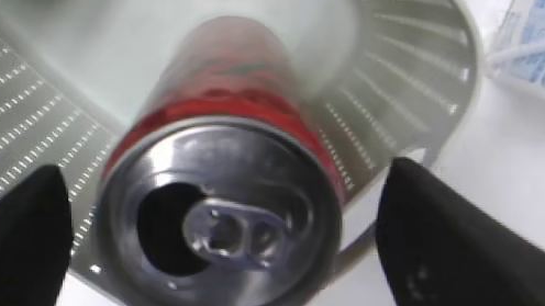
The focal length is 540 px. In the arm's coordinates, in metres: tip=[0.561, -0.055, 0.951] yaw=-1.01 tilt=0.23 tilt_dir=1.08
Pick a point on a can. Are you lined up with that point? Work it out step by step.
Can: pixel (219, 212)
Spot straight below the gripper: (226, 207)
Offset right in the image ≈ 0.002 m
Offset up in the image ≈ 0.011 m
Image right, in the arm's axes = (cos(yaw), sin(yaw)) = (cos(-1.01), sin(-1.01)) = (0.532, -0.847)
Image up, in the arm's axes = (-sin(yaw), cos(yaw)) = (0.847, 0.532)
Move = offset right × image right + offset up × image up = 0.002 × (0.532, -0.847) + 0.011 × (0.847, 0.532) = (0.010, 0.004) m
New position = tip + move = (0.561, -0.055) + (0.010, 0.004) = (0.571, -0.051) m
Length of the move = √(0.010² + 0.004²) = 0.011 m
Lined up (within 0.02 m)? 0.011 < 0.02, so yes
